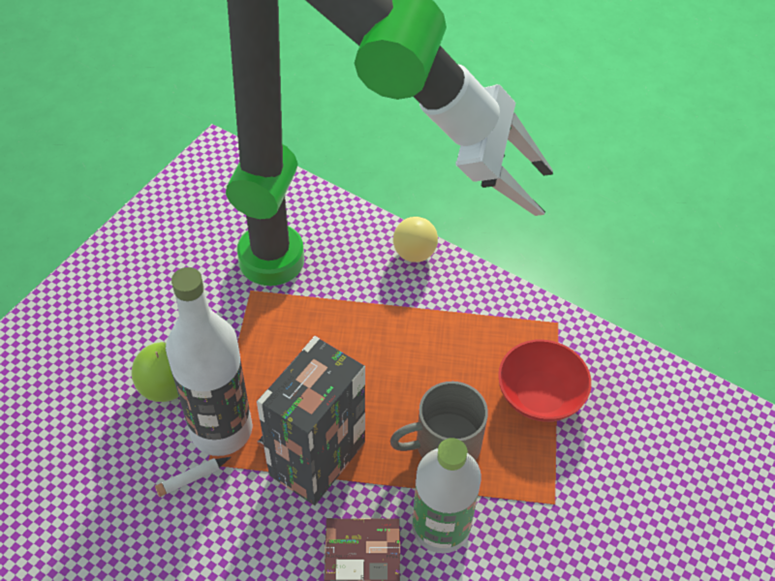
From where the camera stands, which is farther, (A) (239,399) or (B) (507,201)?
(B) (507,201)

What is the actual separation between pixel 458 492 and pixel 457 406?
20.2 centimetres

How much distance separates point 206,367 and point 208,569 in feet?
0.79

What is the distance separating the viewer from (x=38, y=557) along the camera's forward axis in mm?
1139

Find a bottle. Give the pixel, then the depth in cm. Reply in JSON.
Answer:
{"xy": [446, 497], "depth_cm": 104.5}

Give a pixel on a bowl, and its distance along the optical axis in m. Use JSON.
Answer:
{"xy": [544, 380], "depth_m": 1.285}

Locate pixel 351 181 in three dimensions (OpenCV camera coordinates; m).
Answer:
(-0.097, -0.291, 2.703)

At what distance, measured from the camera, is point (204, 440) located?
1.19 metres

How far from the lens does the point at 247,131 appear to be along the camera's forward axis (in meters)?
1.16

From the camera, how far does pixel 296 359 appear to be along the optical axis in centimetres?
109.4

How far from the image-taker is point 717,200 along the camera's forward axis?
105.76 inches

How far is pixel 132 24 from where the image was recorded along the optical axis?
3.07 meters

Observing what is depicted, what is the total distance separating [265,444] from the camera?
3.728 ft

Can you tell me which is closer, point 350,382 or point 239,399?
point 350,382

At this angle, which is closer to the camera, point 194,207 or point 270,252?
point 270,252

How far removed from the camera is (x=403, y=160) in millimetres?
2753

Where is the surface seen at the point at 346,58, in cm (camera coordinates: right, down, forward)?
(-12.2, -68.6, 299.7)

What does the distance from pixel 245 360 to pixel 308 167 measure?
1495mm

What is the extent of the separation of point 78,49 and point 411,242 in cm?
200.2
